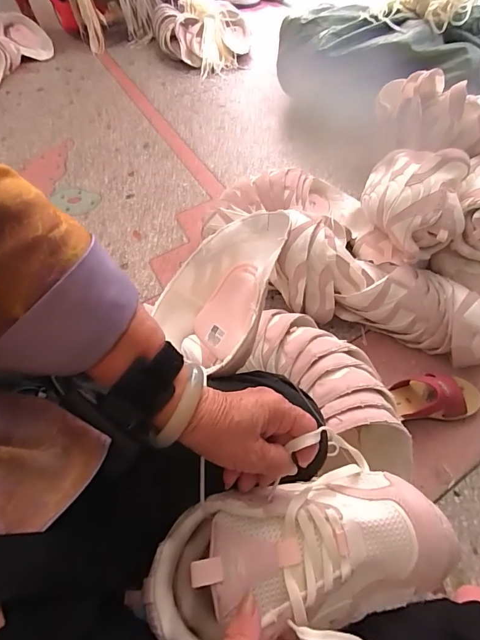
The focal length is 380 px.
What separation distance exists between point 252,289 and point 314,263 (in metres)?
0.308

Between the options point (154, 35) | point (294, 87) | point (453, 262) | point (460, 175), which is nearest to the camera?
point (460, 175)

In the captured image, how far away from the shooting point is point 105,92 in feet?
4.726

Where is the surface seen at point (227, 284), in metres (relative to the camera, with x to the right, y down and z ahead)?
(-0.015, -0.052, 0.495)

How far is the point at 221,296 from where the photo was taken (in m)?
0.497

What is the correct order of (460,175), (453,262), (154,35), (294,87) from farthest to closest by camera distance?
(154,35) → (294,87) → (453,262) → (460,175)

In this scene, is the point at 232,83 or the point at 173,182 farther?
the point at 232,83

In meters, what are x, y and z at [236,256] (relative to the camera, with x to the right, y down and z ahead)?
(-0.003, -0.088, 0.489)

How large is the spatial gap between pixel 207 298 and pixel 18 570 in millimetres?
325

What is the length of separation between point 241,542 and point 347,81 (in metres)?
1.291

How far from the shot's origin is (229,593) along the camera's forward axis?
0.309 m

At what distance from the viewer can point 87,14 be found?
1.517 meters

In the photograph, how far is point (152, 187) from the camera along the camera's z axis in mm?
1123

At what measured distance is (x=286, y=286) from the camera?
802mm

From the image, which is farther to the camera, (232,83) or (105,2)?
(105,2)

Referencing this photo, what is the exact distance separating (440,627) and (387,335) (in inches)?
18.81

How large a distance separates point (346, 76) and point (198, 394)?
1.235 m

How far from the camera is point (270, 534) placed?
12.78 inches

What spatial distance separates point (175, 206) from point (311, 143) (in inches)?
20.05

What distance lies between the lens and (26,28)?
1.531 metres

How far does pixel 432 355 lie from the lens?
769 millimetres

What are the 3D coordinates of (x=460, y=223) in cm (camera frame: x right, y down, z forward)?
(42.5, -18.9, 68.1)

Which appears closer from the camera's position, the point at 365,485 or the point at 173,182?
the point at 365,485
